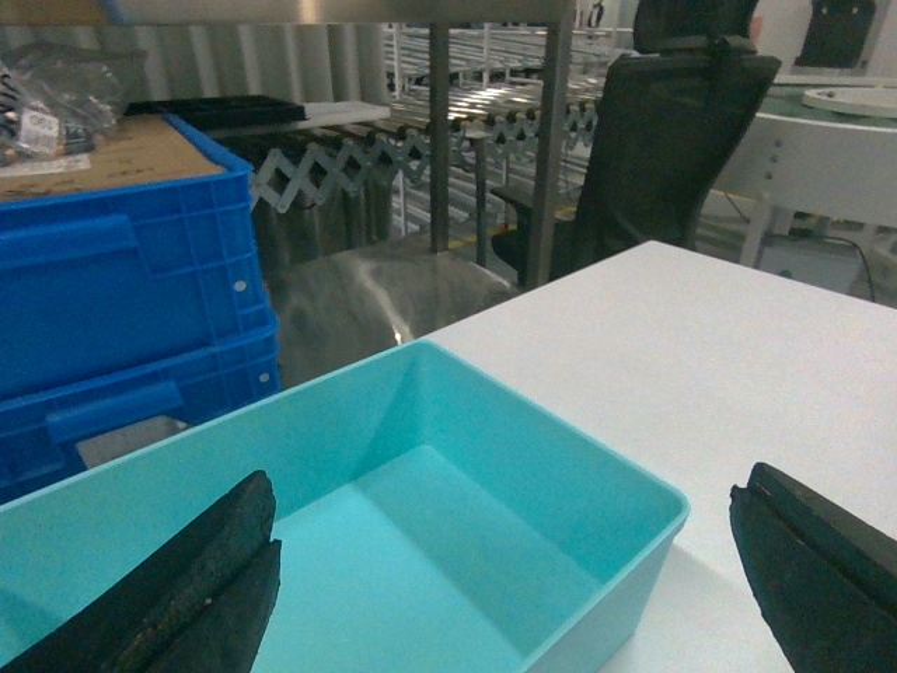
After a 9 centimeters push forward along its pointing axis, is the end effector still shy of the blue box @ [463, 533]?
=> Yes
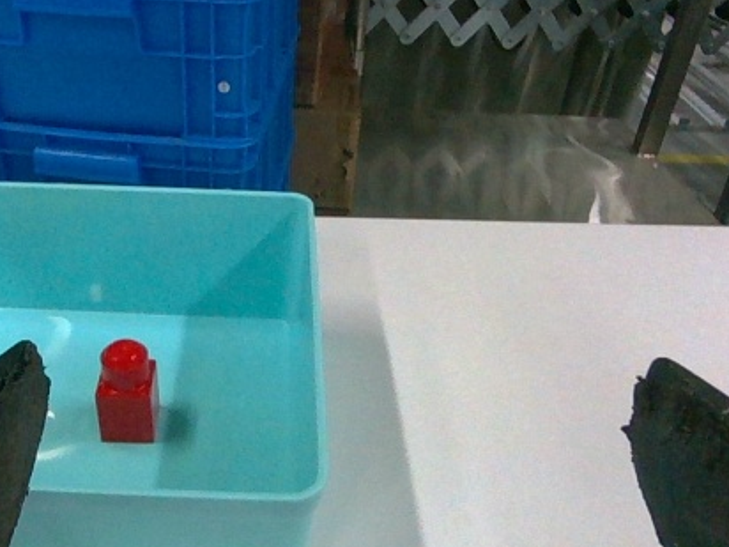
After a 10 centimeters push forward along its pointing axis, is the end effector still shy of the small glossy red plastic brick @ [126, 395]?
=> Yes
